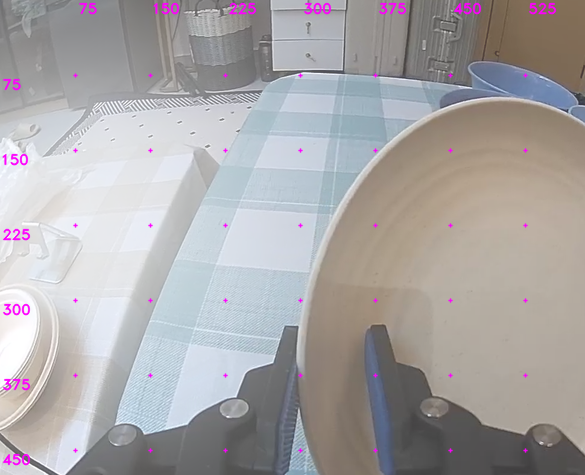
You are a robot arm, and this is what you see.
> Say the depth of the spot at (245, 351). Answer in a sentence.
It's 306 mm away.
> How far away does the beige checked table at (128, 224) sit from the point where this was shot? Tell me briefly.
Roughly 602 mm.
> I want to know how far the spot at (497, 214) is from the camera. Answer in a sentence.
It's roughly 155 mm from the lens.
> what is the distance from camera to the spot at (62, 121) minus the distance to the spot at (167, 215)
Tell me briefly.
by 1443 mm
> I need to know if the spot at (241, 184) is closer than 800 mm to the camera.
Yes
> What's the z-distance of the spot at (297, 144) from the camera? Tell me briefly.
564 mm, roughly.
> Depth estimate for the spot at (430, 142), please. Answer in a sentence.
That's 135 mm.
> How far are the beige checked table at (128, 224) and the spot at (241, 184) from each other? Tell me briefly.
Estimated: 253 mm.
